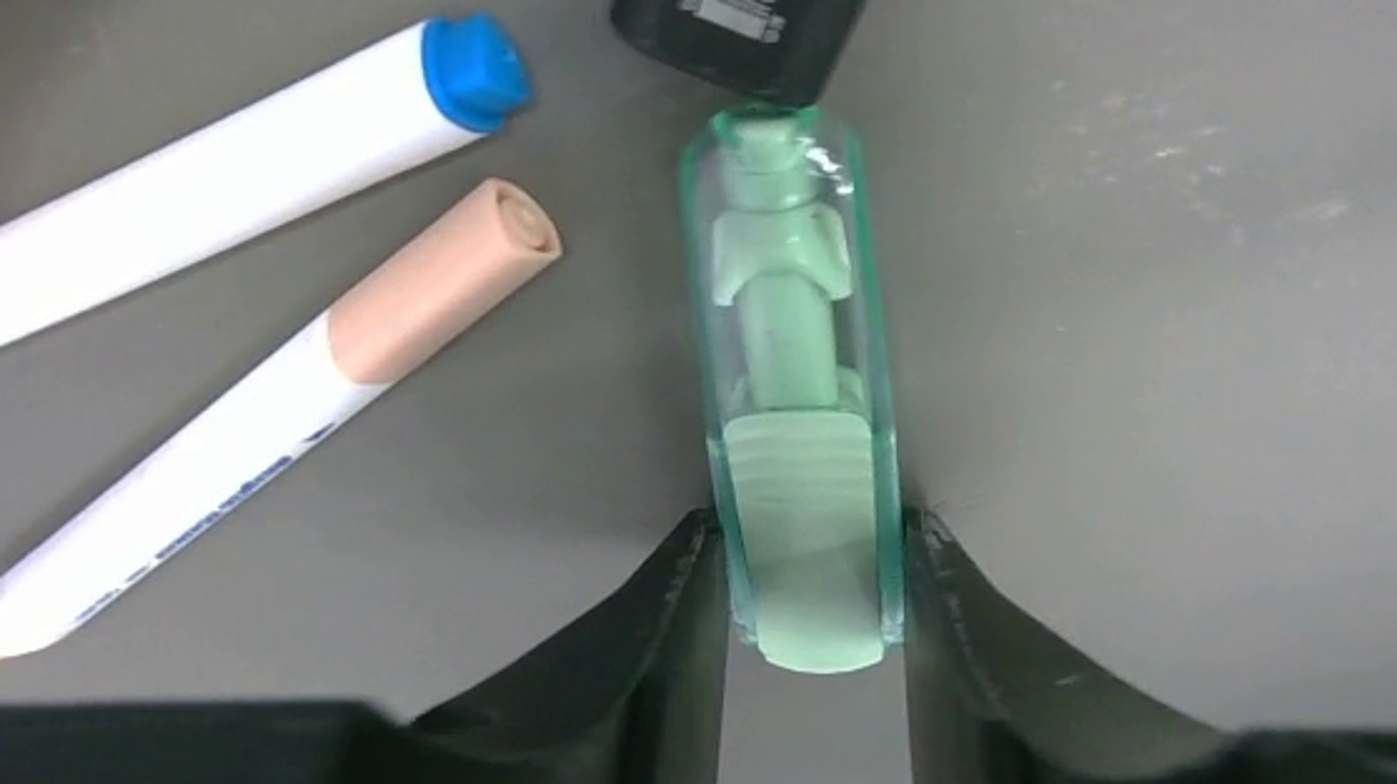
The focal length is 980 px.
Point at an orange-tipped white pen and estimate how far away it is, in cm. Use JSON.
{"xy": [491, 241], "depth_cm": 11.4}
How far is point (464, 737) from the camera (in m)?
0.04
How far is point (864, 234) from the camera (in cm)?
11.9
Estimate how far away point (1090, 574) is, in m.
0.15
